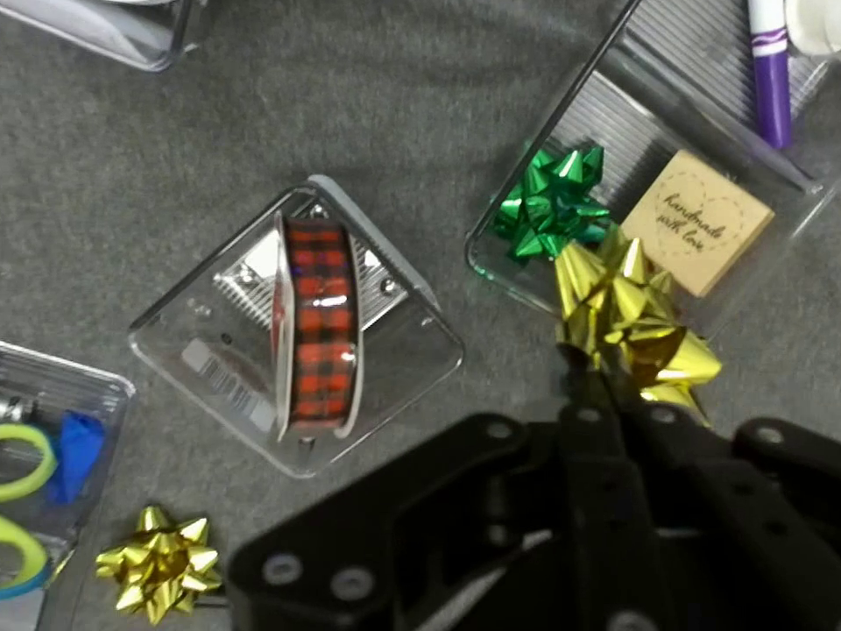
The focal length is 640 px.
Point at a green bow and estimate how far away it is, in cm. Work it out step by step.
Location: (549, 206)
Edge pixels: (499, 210), (594, 199)
Apparent size = √((594 − 499)² + (210 − 199)²) = 96 px
Physical size ≈ 4.6 cm
Depth = focal length × physical size ÷ apparent size = 640 × 4.6 ÷ 96 = 30.7 cm
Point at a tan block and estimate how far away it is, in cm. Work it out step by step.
Location: (697, 224)
Edge pixels: (649, 186), (738, 258)
Apparent size = √((738 − 649)² + (258 − 186)²) = 114 px
Physical size ≈ 5.3 cm
Depth = focal length × physical size ÷ apparent size = 640 × 5.3 ÷ 114 = 29.8 cm
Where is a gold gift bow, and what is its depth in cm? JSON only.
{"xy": [639, 319], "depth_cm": 15.9}
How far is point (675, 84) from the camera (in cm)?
29.4
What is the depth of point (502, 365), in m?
0.366
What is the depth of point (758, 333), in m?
0.365
